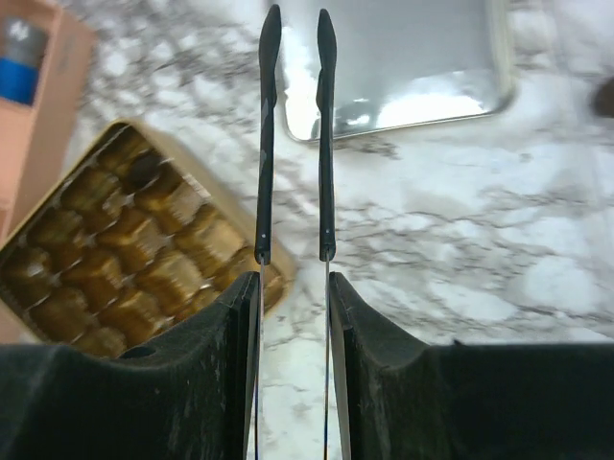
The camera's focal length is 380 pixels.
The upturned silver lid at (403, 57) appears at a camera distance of 30.5 cm.
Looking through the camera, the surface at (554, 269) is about 30.9 cm away.
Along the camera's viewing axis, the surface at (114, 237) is 30.3 cm out.
